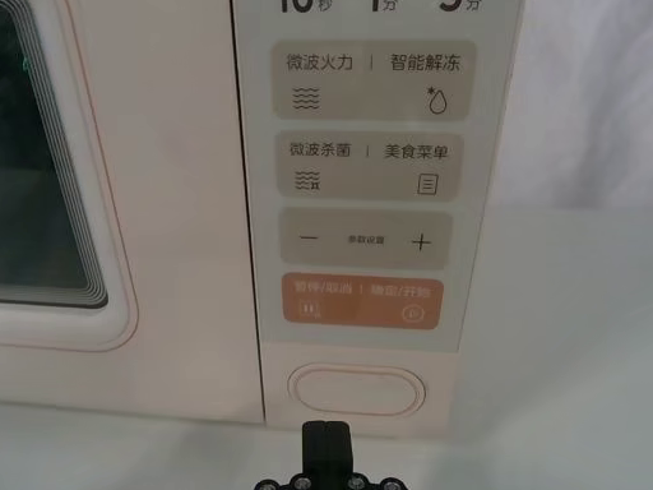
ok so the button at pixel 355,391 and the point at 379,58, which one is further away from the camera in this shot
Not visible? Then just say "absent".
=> the button at pixel 355,391
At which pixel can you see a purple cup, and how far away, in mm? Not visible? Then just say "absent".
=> absent
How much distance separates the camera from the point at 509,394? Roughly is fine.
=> around 266 millimeters
